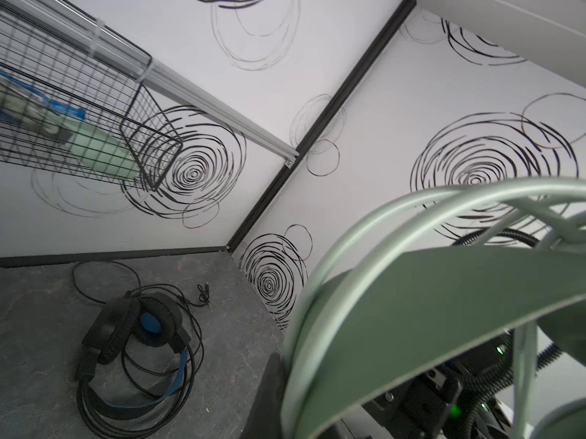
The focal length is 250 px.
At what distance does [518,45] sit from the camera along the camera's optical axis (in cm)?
58.1

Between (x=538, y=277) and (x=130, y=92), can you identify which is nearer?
(x=538, y=277)

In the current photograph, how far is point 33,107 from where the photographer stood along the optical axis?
0.225 m

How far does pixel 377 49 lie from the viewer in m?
0.743

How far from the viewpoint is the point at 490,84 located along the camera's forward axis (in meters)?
0.621

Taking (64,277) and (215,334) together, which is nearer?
(64,277)

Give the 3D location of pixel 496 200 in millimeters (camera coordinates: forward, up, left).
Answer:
(79, 6, -65)

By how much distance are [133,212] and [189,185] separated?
5.66 inches

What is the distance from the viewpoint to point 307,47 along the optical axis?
1.971ft

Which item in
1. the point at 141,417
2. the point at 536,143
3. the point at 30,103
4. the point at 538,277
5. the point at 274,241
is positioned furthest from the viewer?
the point at 274,241

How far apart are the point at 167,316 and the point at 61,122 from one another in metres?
0.338

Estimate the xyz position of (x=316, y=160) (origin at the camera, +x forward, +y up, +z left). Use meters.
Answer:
(0.835, 0.185, -0.081)

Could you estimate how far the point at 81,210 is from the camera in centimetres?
51.0

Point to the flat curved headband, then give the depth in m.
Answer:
(134, 411), 0.386 m

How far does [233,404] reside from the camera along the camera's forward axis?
0.519m

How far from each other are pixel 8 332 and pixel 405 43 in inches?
41.86

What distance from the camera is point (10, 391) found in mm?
332

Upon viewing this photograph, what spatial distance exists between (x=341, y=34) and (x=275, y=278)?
717 millimetres

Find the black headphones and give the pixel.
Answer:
(132, 342)
